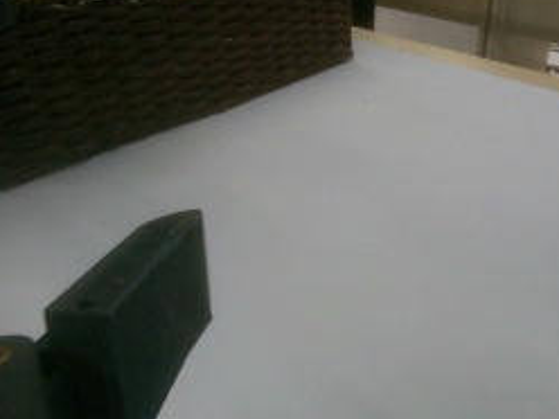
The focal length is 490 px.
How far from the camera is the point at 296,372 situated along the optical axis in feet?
0.743

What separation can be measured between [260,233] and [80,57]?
19.0 centimetres

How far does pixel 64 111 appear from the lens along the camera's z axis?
0.381 m

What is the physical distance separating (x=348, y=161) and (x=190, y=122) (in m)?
0.156

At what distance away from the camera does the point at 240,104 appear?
0.475 meters

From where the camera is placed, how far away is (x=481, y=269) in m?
0.265

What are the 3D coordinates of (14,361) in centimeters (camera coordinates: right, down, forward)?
(-3.3, 1.9, 6.6)

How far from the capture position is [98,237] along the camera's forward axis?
1.068 ft

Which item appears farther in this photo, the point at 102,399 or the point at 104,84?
the point at 104,84

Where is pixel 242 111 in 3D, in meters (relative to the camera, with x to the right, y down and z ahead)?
(-0.033, -0.091, 0.463)

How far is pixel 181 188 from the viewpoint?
36.4cm

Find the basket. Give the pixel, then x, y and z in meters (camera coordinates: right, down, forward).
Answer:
(152, 48), at (-0.099, -0.128, 0.402)

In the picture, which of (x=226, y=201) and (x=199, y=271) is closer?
(x=199, y=271)

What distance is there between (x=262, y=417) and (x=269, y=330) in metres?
0.047

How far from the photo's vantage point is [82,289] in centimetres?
7.5

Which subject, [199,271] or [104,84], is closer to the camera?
[199,271]

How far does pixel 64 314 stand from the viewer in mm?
70

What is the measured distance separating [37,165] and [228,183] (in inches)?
5.57
